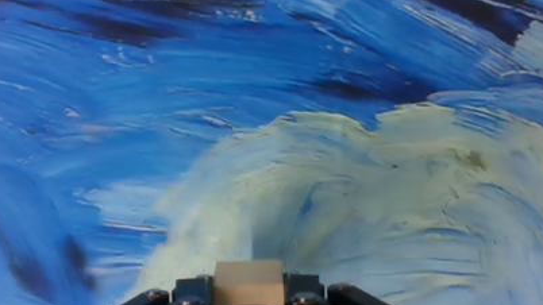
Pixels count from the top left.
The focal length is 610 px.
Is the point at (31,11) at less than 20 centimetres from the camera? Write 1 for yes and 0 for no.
0
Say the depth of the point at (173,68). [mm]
Estimated at 281 millimetres.
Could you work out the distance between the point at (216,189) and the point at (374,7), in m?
~0.113 metres
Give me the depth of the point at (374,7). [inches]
The camera is 11.0 inches from the point at (374,7).
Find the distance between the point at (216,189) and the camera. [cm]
29.2 centimetres or so.
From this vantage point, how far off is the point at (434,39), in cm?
The point at (434,39) sits about 28.3 centimetres away.
